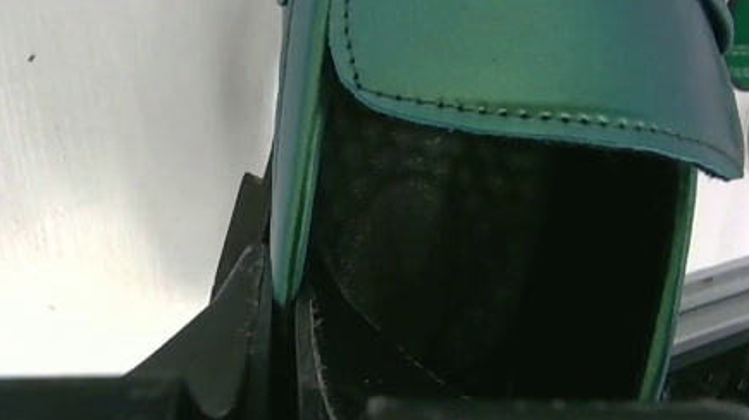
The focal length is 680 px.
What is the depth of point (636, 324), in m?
0.137
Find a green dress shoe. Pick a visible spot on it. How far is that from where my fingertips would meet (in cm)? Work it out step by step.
Where the fingertips would meet: pixel (284, 263), depth: about 14.9 cm
Green dress shoe: pixel (507, 105), depth: about 9.2 cm
Ahead = object depth - fingertip depth = 9.2 - 14.9 = -5.7 cm
Right of the fingertips: about 3.0 cm
Down from the fingertips: about -2.9 cm
Straight-line distance = sqrt(ahead^2 + right^2 + down^2) = sqrt((-5.7)^2 + 3.0^2 + (-2.9)^2) = 7.1 cm
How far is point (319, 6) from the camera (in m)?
0.106
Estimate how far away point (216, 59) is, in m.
0.248
